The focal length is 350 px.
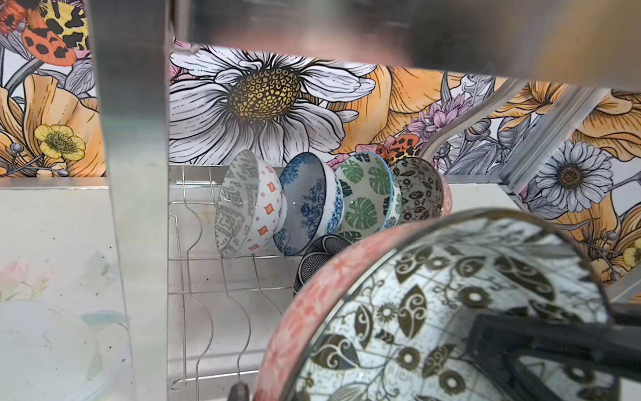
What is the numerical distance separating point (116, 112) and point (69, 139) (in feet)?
1.486

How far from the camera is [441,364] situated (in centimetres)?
14.3

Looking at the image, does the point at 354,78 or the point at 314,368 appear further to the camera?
the point at 354,78

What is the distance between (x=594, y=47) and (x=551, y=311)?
0.083 m

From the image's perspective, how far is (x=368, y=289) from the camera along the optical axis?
0.127m

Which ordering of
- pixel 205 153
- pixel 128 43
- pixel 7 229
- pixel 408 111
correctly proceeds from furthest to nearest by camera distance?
pixel 408 111 → pixel 205 153 → pixel 7 229 → pixel 128 43

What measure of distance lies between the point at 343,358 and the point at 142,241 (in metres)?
0.086

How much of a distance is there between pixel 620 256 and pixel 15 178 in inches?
37.84

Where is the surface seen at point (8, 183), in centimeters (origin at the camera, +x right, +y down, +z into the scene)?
(-43.6, -2.3, 43.0)

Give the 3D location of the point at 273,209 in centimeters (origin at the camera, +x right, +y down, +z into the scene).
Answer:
(-5.2, 0.9, 36.4)

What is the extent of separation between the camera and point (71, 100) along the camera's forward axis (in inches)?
16.10

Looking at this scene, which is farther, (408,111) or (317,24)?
(408,111)

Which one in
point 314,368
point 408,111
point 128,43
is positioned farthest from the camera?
point 408,111

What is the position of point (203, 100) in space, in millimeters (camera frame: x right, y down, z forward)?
(-165, -130, 472)

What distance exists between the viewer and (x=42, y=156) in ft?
1.447

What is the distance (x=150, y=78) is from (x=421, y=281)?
0.108 m

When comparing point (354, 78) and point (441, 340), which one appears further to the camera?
point (354, 78)

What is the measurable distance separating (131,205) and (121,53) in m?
0.052

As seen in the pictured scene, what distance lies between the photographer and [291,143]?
57.8 cm

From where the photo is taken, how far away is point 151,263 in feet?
0.455

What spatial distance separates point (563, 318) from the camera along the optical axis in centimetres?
12.6

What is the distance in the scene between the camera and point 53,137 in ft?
1.413

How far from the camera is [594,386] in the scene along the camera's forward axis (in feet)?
0.423
